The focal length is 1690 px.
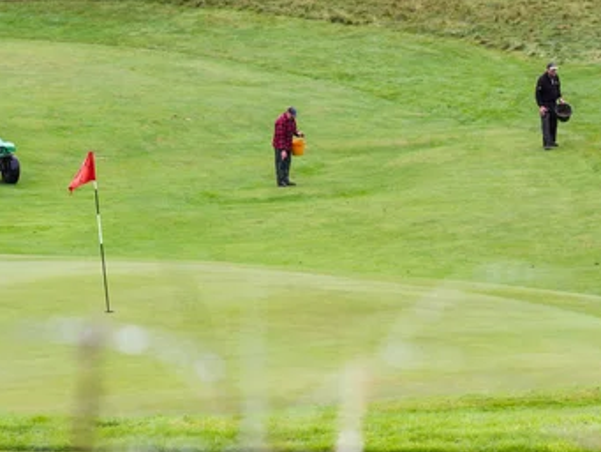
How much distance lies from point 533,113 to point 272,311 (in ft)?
113

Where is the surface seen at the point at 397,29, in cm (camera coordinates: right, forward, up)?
(354, 6161, 717)

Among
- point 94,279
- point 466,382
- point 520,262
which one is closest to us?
point 466,382

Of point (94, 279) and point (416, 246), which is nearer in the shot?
point (94, 279)

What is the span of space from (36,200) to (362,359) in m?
25.9

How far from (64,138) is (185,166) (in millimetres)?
3992

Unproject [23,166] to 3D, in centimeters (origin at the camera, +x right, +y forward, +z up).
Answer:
(-674, 4100, 144)

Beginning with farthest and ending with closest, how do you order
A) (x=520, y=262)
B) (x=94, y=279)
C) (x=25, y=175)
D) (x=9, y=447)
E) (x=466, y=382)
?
(x=25, y=175) → (x=520, y=262) → (x=94, y=279) → (x=466, y=382) → (x=9, y=447)

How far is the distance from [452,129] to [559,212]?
1383 centimetres

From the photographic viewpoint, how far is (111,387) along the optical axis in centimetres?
1162

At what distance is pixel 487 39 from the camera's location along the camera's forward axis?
59.7 meters

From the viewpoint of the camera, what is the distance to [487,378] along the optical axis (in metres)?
12.6

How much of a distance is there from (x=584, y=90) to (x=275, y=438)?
137ft

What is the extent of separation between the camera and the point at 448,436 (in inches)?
384

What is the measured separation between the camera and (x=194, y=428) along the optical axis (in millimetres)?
9932

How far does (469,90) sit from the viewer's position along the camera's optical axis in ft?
170

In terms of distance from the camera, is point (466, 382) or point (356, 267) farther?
point (356, 267)

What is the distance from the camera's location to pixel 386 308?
15.4 meters

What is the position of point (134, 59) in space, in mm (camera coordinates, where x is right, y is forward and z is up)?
(-5553, 56443, 5583)

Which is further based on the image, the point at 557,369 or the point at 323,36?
the point at 323,36

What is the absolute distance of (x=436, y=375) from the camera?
12620 millimetres

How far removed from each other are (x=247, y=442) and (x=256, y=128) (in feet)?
123

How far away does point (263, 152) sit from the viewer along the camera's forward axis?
44.0m
